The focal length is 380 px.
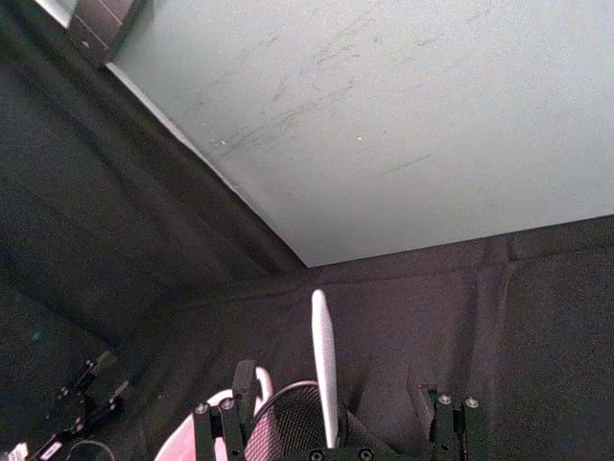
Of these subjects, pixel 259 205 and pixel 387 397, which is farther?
pixel 259 205

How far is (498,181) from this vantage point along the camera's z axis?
27.48 inches

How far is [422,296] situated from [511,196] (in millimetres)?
425

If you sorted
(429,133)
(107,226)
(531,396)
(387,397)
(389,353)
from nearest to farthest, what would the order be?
(531,396), (387,397), (389,353), (429,133), (107,226)

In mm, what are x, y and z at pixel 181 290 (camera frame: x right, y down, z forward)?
(-284, 135, 858)

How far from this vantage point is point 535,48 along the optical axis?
0.520 m

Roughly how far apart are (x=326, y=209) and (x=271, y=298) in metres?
0.389

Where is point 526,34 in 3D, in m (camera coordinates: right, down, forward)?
(0.300, -0.270, 0.512)

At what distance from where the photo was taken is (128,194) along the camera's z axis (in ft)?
2.889

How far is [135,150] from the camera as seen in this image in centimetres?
87.3

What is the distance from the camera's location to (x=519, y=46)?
525 mm

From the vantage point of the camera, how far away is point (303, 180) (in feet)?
2.922

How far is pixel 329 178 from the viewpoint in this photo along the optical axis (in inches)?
33.59

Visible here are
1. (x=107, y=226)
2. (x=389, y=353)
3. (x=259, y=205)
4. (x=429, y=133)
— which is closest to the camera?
(x=389, y=353)

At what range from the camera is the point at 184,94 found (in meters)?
0.831

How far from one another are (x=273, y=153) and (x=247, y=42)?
0.811 ft

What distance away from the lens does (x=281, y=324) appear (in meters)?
0.533

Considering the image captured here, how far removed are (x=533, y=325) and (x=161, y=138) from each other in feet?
2.730

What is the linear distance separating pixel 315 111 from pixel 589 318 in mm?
576

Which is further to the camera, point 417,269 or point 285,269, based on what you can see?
point 285,269

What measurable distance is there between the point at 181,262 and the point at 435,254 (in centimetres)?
70.8

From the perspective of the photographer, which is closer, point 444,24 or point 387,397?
point 387,397

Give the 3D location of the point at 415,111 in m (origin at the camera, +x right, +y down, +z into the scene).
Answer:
(0.191, -0.208, 0.657)
